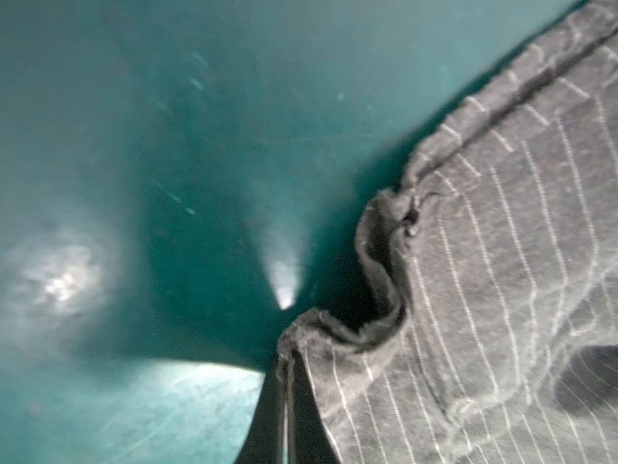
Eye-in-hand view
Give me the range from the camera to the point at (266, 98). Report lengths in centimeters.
Close to 5.9cm.

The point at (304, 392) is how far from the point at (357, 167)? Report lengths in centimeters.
I get 6.3cm.

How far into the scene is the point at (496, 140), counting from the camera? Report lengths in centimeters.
Depth: 8.6cm.

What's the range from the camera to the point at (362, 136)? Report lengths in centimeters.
Close to 7.3cm.

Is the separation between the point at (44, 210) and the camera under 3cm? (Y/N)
N

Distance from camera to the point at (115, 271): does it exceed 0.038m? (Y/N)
Y

